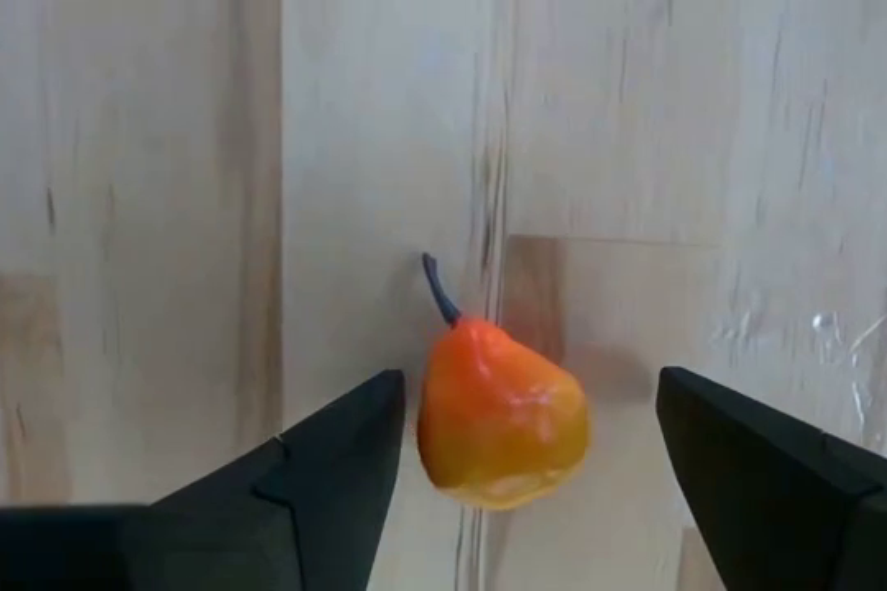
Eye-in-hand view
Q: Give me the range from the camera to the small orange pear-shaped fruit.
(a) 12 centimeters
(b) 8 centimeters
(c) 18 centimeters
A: b
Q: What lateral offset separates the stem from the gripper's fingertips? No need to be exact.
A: 2 centimeters left
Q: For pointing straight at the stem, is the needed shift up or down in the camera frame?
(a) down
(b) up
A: b
